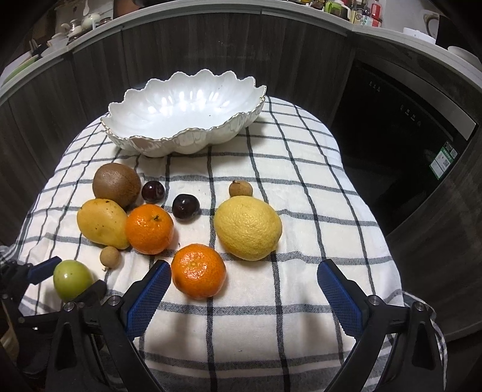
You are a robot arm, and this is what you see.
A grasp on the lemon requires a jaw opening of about 5.8cm.
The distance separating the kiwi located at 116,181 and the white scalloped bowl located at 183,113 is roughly 22.0cm.
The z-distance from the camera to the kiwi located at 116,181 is 16.9cm.
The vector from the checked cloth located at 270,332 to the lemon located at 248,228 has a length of 9.5cm.
